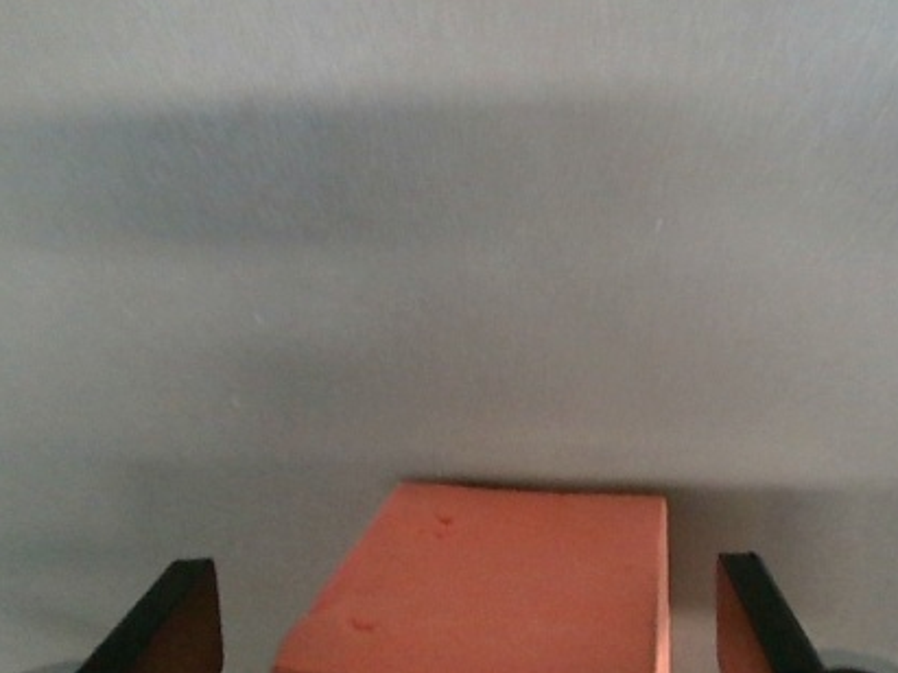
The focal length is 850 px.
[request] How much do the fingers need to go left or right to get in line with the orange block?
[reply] Right by 0.2 inches.
